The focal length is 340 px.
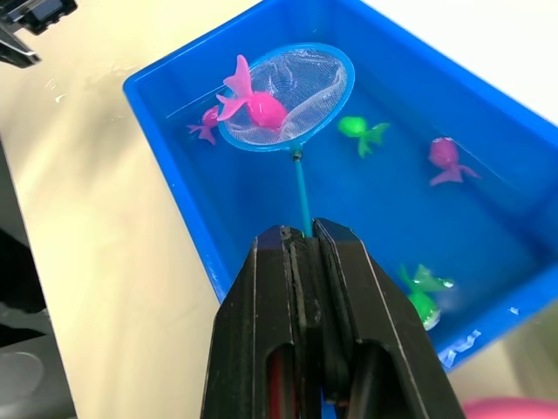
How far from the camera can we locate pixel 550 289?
140 millimetres

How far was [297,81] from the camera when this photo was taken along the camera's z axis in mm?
193

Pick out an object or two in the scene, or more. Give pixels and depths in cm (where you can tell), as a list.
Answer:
- pink fish [254, 104]: 19.4 cm
- net [287, 97]

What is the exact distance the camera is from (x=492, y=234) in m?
0.202

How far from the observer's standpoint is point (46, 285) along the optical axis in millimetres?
287

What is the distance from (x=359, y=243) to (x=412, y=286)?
144mm

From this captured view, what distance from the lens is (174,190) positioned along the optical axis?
21.4 cm

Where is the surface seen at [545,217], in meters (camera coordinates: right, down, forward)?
(0.145, 0.006, 0.183)

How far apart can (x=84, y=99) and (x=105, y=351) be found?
0.305 meters

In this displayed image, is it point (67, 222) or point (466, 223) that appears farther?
point (67, 222)

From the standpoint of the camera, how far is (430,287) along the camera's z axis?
0.196m

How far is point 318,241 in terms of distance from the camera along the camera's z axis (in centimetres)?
7.9

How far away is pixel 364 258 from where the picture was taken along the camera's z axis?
69mm

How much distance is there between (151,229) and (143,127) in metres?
0.085

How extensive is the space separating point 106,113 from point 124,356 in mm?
268

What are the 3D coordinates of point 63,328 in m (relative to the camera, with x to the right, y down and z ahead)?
(-0.169, 0.095, 0.264)

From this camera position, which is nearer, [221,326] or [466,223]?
[221,326]

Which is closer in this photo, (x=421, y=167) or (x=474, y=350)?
(x=474, y=350)
